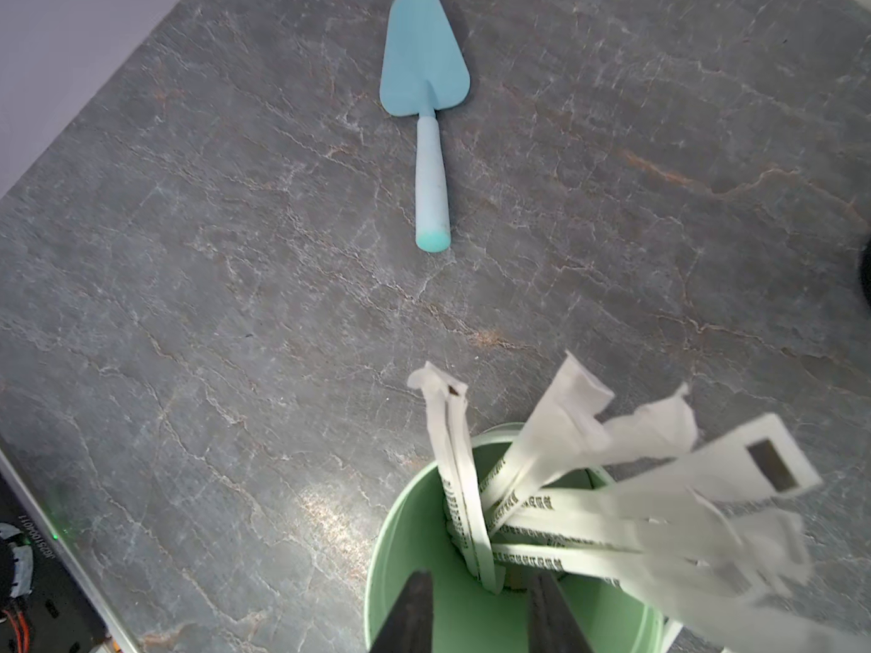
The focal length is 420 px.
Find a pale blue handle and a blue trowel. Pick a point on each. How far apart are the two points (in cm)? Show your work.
Pale blue handle: at (432, 218), depth: about 30.1 cm
Blue trowel: at (424, 76), depth: about 33.6 cm
Gap across the image: about 11.6 cm
Depth gap = 33.6 - 30.1 = 3.5 cm
Distance = sqrt(gap across the image^2 + depth gap^2) = sqrt(11.6^2 + 3.5^2) = 12.1 cm
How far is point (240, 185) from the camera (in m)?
0.36
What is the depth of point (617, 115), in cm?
32.4
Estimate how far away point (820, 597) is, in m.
0.27
